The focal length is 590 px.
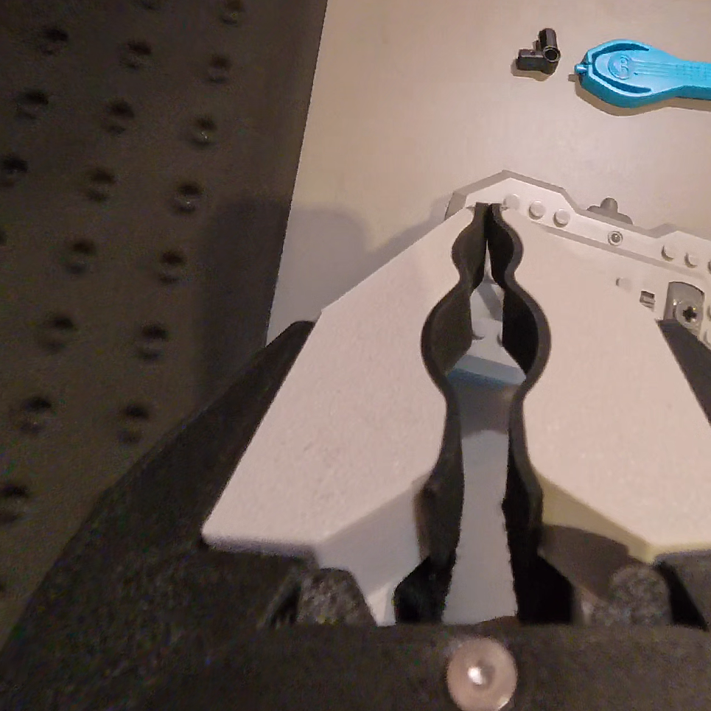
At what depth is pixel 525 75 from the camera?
20.8 cm

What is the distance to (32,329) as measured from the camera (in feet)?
0.604

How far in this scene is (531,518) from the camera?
0.076 m

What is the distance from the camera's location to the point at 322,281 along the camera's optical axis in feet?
0.665

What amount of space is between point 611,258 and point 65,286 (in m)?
0.155

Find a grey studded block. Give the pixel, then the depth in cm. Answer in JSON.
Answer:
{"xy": [647, 249], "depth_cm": 16.6}

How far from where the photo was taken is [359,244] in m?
0.203

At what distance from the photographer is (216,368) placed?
185 mm

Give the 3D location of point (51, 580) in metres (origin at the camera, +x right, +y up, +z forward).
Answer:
(-0.029, -0.021, 0.073)

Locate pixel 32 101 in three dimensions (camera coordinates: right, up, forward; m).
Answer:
(-0.091, 0.077, 0.190)

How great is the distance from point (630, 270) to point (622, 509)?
0.387 ft

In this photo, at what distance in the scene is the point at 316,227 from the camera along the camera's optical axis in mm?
205

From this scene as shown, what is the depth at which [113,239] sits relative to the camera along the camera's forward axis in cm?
18.6
